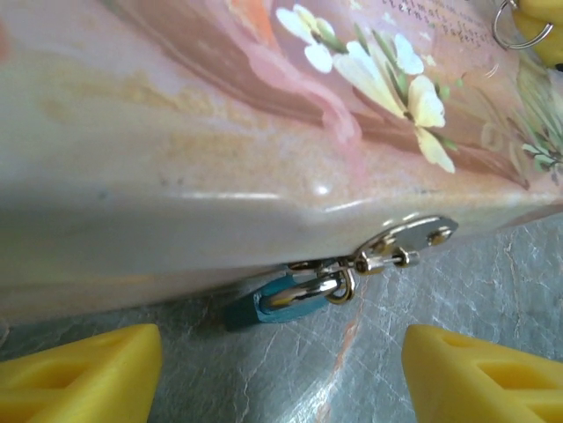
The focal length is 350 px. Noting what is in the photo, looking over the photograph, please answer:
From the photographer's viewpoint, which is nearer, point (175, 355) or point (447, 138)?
point (447, 138)

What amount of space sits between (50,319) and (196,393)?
0.151ft

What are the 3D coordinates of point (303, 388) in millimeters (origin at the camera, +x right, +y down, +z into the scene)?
(9, 62, 122)

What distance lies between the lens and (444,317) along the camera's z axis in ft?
0.57

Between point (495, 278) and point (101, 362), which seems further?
point (495, 278)

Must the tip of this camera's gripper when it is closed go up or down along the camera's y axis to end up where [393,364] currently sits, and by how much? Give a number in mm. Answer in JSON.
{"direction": "down", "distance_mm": 30}

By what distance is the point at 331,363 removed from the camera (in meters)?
0.13

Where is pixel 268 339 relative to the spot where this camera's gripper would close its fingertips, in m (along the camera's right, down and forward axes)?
(-0.004, 0.010, 0.028)

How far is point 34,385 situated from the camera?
6.8 cm

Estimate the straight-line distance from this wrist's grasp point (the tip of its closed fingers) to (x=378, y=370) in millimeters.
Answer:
70

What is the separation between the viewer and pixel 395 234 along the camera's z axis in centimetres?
5.6

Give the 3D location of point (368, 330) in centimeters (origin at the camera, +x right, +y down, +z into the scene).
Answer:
(3.9, 5.0, 14.6)

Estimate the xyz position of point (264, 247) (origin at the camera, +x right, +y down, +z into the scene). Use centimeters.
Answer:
(-0.2, 0.5, 4.6)

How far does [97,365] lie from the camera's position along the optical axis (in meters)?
0.07

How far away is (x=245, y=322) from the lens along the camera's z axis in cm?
11.9

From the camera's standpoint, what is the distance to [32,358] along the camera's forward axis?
71 millimetres

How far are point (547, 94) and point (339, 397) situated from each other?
12.3 cm

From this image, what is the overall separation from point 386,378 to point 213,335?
0.08m

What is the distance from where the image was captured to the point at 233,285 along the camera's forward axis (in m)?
0.12

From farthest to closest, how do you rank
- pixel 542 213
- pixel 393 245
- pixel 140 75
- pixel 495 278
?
pixel 495 278
pixel 542 213
pixel 393 245
pixel 140 75

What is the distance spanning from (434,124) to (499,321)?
0.617 feet

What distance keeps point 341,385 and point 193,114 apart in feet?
0.41

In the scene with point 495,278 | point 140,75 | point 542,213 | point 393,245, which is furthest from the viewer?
point 495,278

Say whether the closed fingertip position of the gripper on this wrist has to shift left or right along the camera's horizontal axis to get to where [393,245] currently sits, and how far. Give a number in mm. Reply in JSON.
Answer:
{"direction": "right", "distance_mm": 19}

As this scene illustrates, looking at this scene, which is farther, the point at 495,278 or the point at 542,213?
the point at 495,278

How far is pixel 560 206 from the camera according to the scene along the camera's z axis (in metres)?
0.09

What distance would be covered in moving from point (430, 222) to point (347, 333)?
9.5 centimetres
